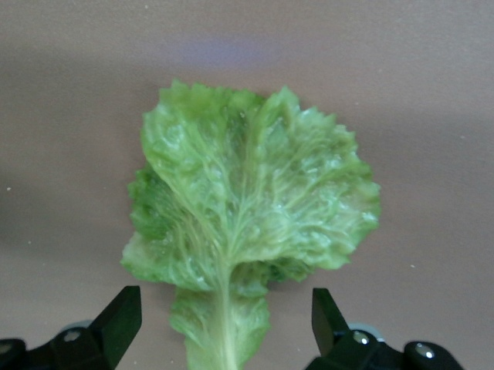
Distance of the stem at <228, 339> from the gripper fingertips in centimetres? A rough figure will do. Digits only. -> 2
